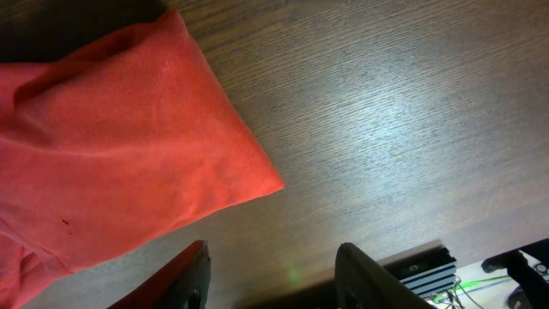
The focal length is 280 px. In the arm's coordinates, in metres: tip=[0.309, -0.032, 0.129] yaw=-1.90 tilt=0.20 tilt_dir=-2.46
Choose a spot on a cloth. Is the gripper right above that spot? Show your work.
Cloth: at (132, 154)
Spot straight below the gripper: (245, 121)
Gap right in the picture ≈ -0.074 m
Gap up in the picture ≈ -0.014 m
Picture right, in the arm's axes = (cos(yaw), sin(yaw)) = (cos(-1.90), sin(-1.90)) = (-0.323, -0.946)
Picture up, in the arm's axes = (-sin(yaw), cos(yaw)) = (0.946, -0.323)
Move = gap right × picture right + gap up × picture up = -0.074 × (-0.323, -0.946) + (-0.014) × (0.946, -0.323) = (0.011, 0.075) m
Target = tip + move = (0.309, -0.032) + (0.011, 0.075) = (0.320, 0.043) m
Distance to move = √(0.011² + 0.075²) = 0.076 m
Lined up (within 0.02 m)? 0.076 ≥ 0.02, so no
